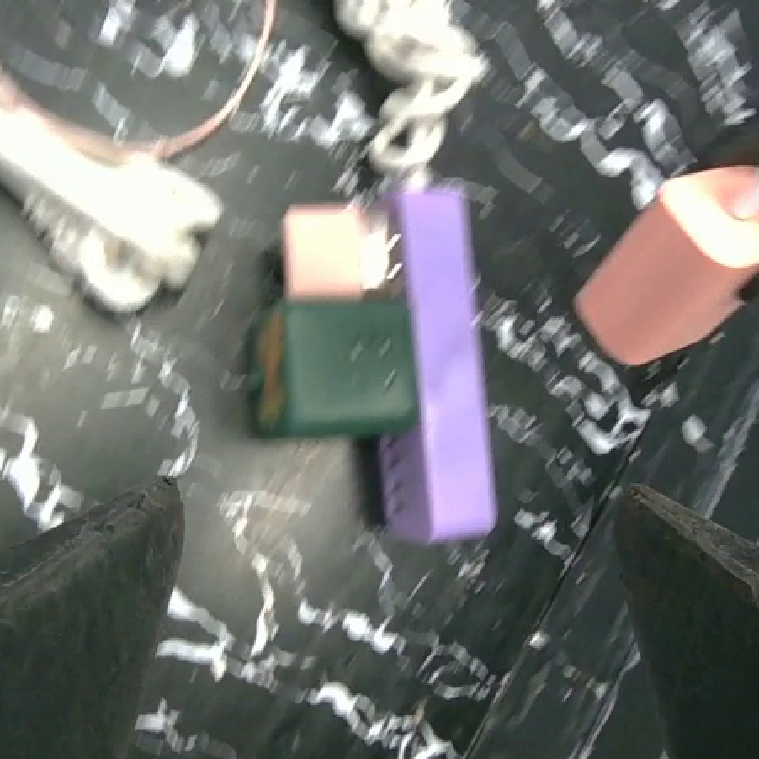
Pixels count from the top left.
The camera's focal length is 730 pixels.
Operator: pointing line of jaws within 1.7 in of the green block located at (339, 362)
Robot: No.
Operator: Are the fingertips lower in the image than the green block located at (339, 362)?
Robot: Yes.
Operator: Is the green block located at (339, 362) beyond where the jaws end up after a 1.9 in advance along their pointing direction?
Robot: Yes.
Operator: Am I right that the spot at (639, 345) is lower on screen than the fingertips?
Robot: No.
